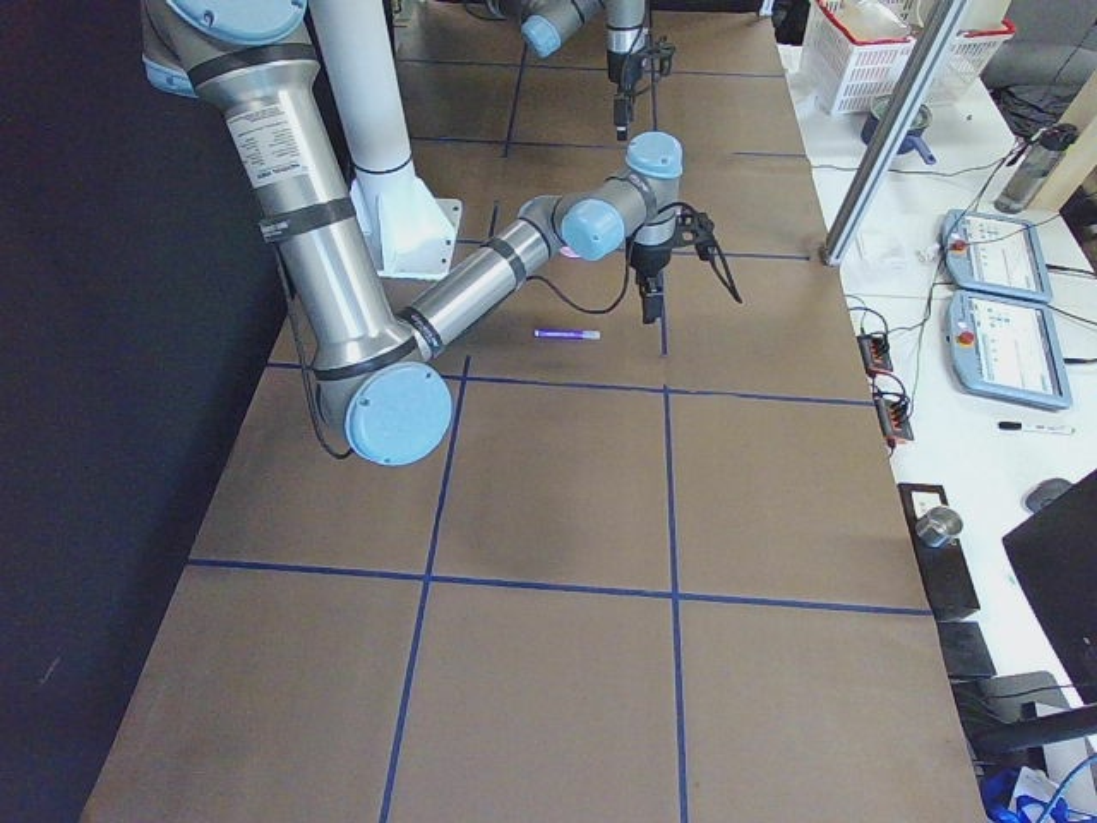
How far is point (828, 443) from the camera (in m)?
1.171
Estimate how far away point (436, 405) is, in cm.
69.3
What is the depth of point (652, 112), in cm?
179.0
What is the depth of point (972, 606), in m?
1.050
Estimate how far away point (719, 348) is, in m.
1.300
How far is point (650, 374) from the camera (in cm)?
126.1
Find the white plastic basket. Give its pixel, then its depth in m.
(976, 36), 1.806 m
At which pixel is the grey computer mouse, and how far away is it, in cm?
(1048, 491), 118.9 cm
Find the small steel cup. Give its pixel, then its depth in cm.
(938, 525), 108.7 cm
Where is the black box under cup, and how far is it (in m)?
(947, 573), 1.066 m
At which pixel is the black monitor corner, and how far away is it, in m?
(1055, 549), 0.902 m
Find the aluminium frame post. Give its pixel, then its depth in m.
(890, 55), 1.795 m
